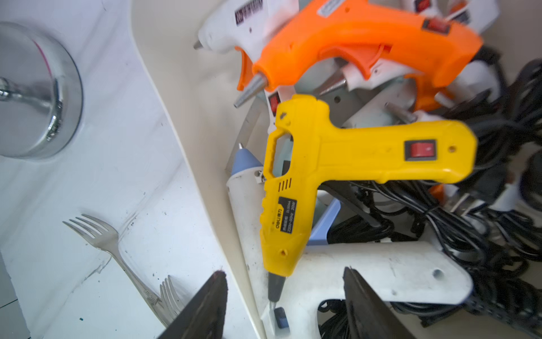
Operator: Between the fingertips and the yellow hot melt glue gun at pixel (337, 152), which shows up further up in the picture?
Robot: the yellow hot melt glue gun at pixel (337, 152)
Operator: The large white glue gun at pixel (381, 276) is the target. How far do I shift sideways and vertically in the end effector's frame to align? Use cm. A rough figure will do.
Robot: right: 7; down: 3
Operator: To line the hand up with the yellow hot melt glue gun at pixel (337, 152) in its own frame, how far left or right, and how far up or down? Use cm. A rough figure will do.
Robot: right: 3; up: 5
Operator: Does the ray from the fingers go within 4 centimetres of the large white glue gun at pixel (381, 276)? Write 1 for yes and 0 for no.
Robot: 0
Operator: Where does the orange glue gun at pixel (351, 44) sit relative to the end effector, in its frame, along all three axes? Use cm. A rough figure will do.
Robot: right: 5; up: 10; forward: 8
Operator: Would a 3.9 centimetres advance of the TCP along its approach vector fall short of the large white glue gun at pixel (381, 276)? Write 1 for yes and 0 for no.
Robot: 0
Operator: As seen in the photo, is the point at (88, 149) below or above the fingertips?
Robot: above
